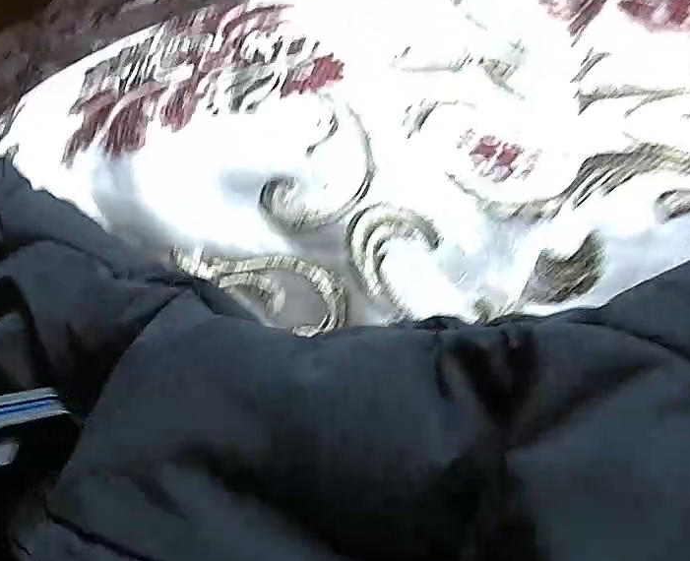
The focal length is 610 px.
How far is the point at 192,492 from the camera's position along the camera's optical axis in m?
0.110

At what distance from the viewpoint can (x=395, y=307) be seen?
19.8cm

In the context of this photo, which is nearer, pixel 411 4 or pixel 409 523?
pixel 409 523

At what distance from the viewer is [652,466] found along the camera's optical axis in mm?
95

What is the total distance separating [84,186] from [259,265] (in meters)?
0.103

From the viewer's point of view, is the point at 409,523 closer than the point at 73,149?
Yes

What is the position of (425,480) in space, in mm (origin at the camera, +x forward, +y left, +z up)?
(104, -14, -36)

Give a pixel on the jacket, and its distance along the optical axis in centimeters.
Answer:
(314,473), 10.9 centimeters

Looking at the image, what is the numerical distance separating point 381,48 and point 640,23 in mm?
157

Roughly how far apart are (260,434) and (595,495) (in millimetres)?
64

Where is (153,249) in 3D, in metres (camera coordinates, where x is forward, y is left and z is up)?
(0.216, 0.070, 0.014)

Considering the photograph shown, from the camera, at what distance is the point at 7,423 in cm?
12.2

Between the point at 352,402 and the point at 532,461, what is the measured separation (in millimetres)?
35

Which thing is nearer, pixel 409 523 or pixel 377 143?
pixel 409 523

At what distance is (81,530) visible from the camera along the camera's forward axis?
10.5 centimetres

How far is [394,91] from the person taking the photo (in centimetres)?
24.2

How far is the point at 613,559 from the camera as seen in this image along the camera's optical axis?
8.6 cm

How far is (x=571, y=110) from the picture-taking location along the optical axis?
0.247 metres
